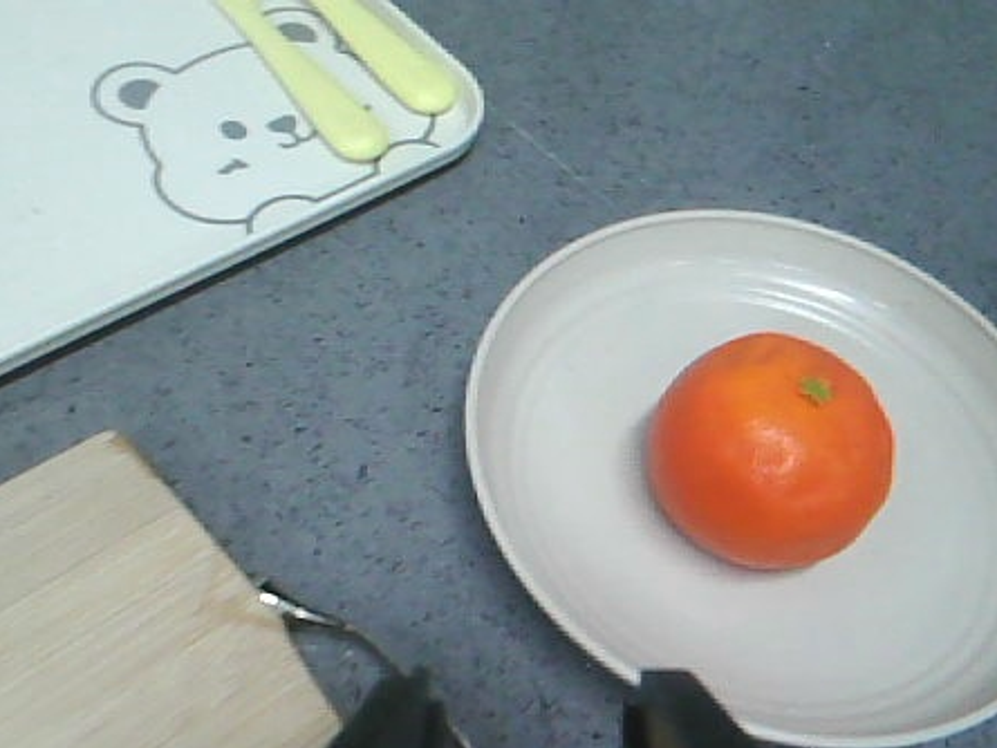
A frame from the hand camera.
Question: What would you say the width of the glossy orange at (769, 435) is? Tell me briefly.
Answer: The glossy orange at (769, 435) is approximately 7.0 centimeters in width.

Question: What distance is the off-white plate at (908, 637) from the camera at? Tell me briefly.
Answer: From the viewpoint of this photo, the off-white plate at (908, 637) is 34.3 centimeters away.

